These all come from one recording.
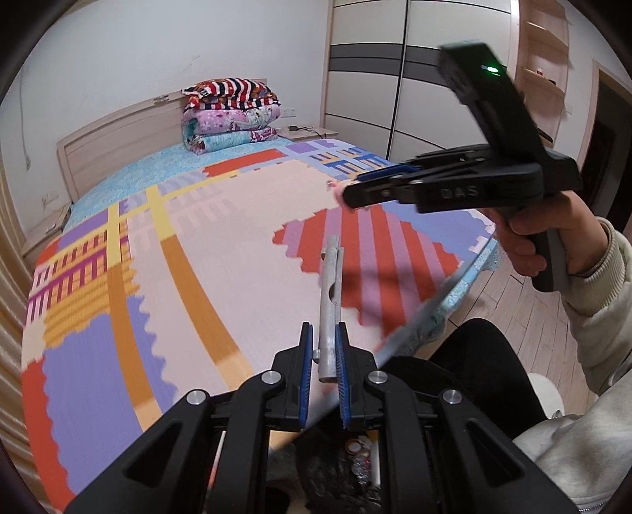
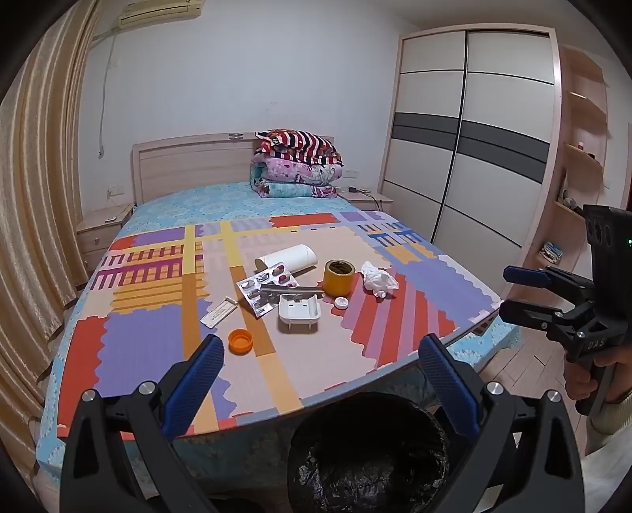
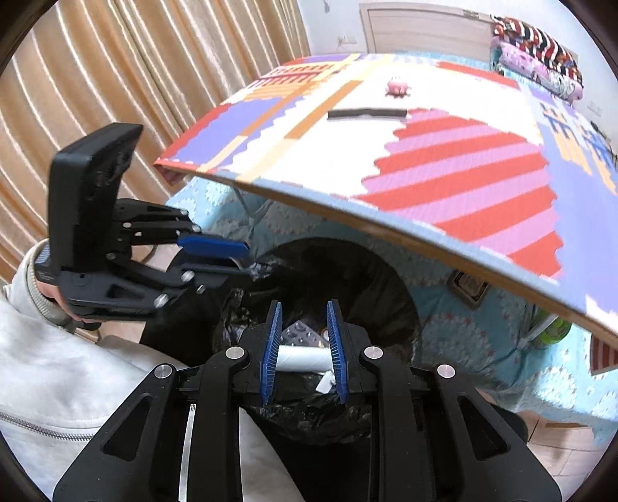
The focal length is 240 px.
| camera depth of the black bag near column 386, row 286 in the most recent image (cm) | 26 |
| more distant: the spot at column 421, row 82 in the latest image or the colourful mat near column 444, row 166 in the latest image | spot at column 421, row 82 in the latest image |
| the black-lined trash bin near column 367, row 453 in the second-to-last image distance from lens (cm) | 37 |
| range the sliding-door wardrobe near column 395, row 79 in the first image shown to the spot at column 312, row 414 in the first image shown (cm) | 213 |
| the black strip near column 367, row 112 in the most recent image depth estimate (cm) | 24 |
